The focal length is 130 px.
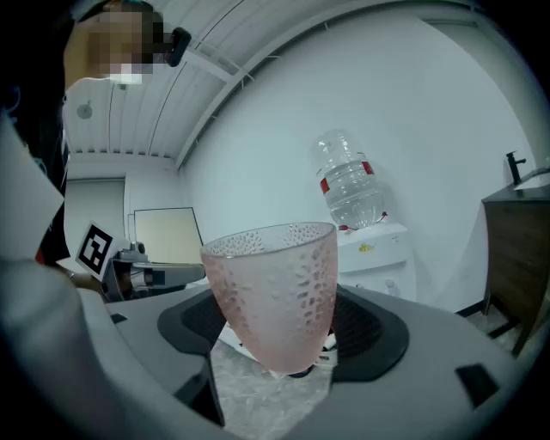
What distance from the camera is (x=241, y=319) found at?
0.061 metres

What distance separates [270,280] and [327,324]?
58 millimetres

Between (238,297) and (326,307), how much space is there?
49 millimetres

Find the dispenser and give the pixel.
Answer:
(371, 252)

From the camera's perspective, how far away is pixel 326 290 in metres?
0.061

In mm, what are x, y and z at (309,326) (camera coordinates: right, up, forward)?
(20, -63, 61)

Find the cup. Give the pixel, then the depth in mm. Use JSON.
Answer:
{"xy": [275, 293], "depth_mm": 54}

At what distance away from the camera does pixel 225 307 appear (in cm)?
6.2

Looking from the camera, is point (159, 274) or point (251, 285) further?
point (159, 274)

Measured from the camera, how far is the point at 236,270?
0.173ft

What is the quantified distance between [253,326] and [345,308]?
0.054m

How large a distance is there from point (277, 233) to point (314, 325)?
70 millimetres

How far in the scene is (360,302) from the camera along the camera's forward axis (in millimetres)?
53

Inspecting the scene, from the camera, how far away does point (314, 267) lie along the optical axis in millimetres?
56

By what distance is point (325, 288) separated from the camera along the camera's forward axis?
0.199 ft

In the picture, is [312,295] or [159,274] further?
[159,274]

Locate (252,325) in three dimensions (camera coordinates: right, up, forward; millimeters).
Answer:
(-13, -60, 61)

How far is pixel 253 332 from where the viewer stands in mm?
62
